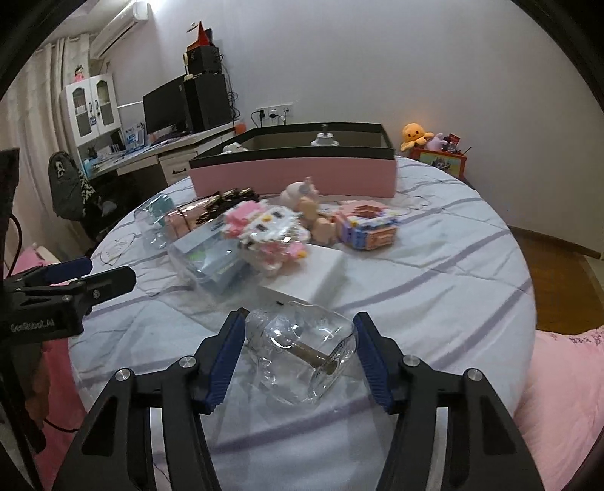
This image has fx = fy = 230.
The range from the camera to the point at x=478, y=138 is 37.4 in.
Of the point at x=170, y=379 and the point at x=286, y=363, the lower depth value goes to the point at x=170, y=379.
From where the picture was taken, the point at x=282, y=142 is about 17.3 in away.
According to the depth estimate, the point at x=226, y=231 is 5.5 in from the camera.
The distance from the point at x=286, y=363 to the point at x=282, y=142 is 17.6 in.
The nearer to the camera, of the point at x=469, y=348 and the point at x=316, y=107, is the point at x=469, y=348.
